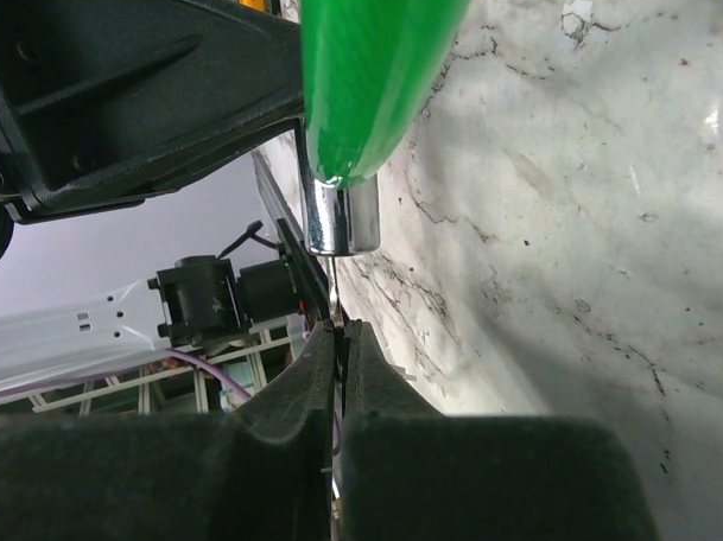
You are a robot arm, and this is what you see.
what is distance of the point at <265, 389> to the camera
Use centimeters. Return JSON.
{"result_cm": 9.2}

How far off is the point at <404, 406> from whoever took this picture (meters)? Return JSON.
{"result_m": 0.081}

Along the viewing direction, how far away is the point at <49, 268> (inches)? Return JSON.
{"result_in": 27.6}

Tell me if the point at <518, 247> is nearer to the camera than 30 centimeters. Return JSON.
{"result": true}

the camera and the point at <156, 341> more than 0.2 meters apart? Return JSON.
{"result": true}

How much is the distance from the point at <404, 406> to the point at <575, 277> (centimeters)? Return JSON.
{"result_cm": 4.9}

